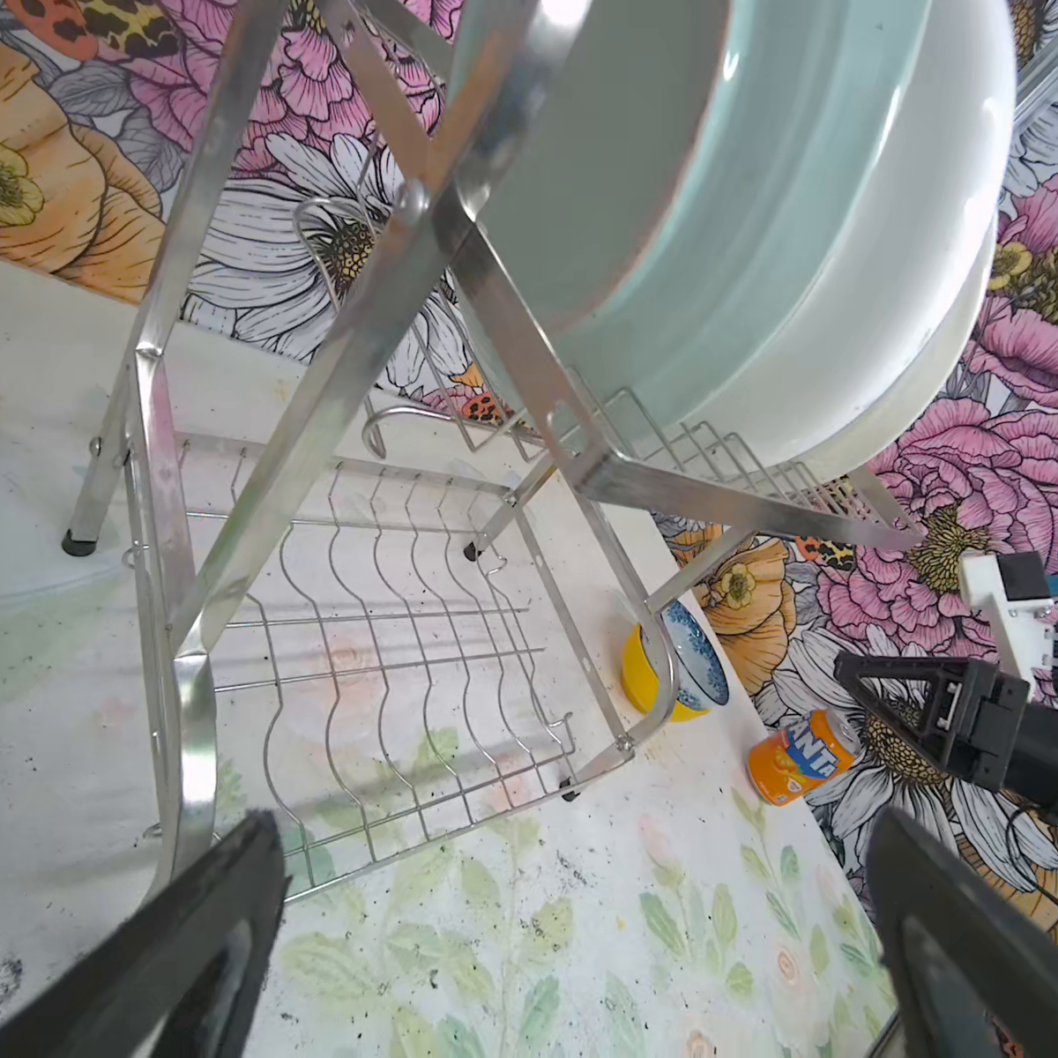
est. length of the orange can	11 cm
